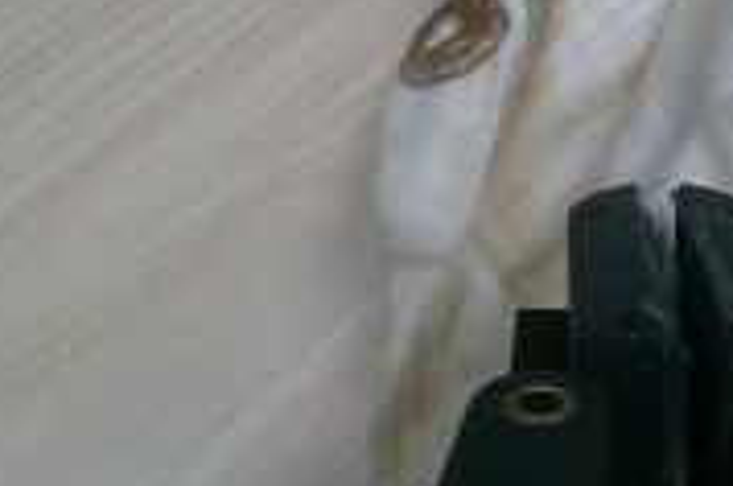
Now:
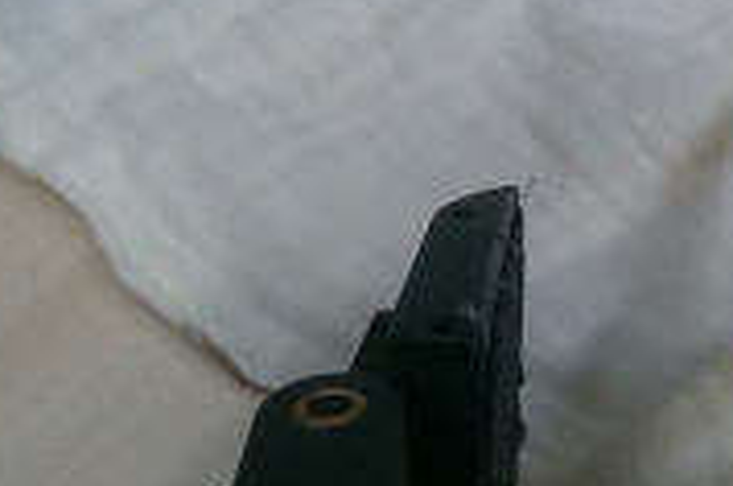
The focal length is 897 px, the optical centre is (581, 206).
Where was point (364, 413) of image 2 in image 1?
on the gripper
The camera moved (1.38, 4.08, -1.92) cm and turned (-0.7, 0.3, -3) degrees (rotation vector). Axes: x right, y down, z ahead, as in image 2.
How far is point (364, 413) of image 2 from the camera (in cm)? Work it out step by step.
In image 1: it moves with the camera, so can't triangulate
Estimated depth ≈ 6.9 cm
